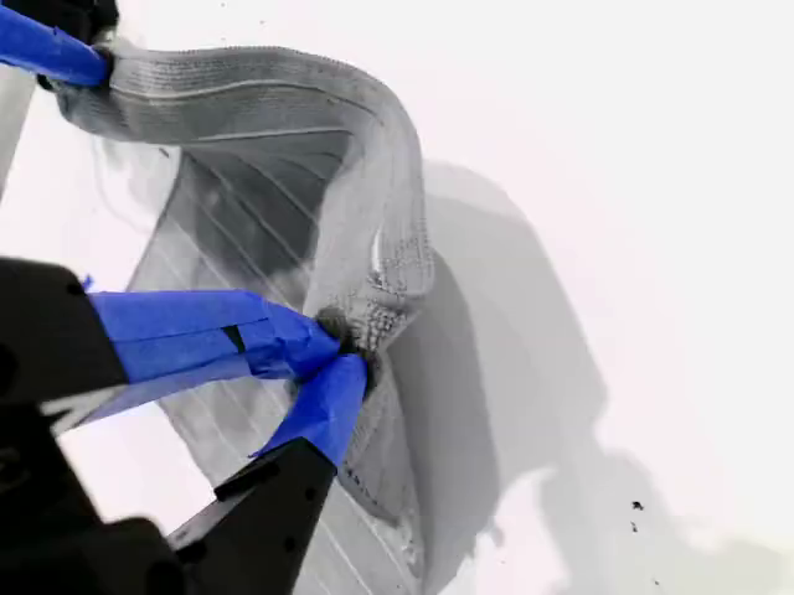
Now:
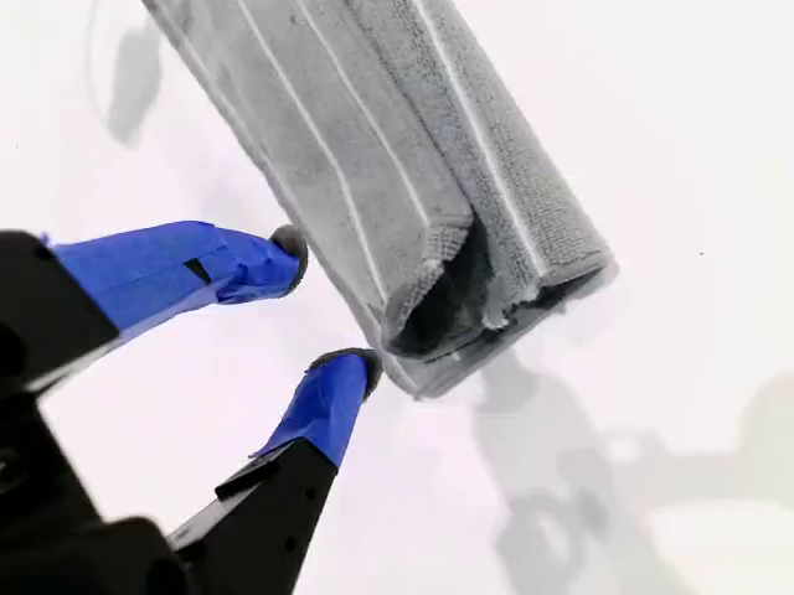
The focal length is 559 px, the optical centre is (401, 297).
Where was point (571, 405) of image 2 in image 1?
out of view
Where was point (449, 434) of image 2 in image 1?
out of view
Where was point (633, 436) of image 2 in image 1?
out of view
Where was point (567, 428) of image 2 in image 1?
out of view
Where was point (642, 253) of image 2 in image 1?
[476, 564]
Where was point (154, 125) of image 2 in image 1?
[135, 422]
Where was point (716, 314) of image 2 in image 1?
out of view
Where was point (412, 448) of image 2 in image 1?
out of view
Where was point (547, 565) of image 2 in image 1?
out of view
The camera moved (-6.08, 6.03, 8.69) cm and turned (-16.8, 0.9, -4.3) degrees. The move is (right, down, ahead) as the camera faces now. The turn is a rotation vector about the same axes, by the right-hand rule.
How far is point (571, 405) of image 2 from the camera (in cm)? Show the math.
Same point in image 1: out of view, so can't triangulate
Depth: about 22.0 cm
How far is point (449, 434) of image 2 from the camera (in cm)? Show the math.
Same point in image 1: out of view, so can't triangulate
Depth: about 25.5 cm
